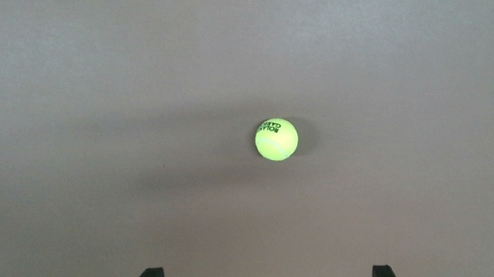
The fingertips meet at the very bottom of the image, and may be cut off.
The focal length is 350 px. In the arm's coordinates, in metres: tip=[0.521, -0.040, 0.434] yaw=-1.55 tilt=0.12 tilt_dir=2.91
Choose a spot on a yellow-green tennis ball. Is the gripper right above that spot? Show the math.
Yellow-green tennis ball: pixel (276, 136)
Where the gripper would land: (290, 118)
Gap right in the image ≈ -0.020 m
Gap up in the image ≈ -0.017 m
Image right, in the arm's axes = (cos(yaw), sin(yaw)) = (cos(-1.55), sin(-1.55)) = (0.021, -1.000)
Image up, in the arm's axes = (-sin(yaw), cos(yaw)) = (1.000, 0.021)
Move = gap right × image right + gap up × image up = -0.020 × (0.021, -1.000) + (-0.017) × (1.000, 0.021) = (-0.017, 0.020) m
New position = tip + move = (0.521, -0.040) + (-0.017, 0.020) = (0.504, -0.020) m
Length of the move = √((-0.017)² + 0.020²) = 0.026 m
Lined up (within 0.02 m)? 0.026 ≥ 0.02, so no
